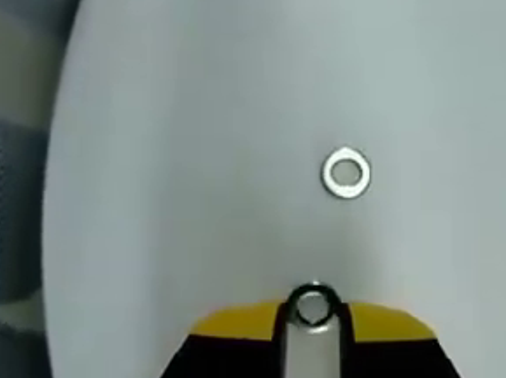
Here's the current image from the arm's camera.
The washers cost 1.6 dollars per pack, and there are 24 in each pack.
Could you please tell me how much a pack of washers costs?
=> 1.6 dollars per pack.
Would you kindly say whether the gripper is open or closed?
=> The gripper is closed on a small ring held at its tips.
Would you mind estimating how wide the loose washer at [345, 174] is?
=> About 0.019 m
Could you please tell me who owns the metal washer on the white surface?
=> I'm sorry, but I can't tell from the photo who owns it.
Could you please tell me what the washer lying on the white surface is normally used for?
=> It is normally used to spread the load under a bolt head or nut.
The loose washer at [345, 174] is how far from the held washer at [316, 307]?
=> About 0.052 m
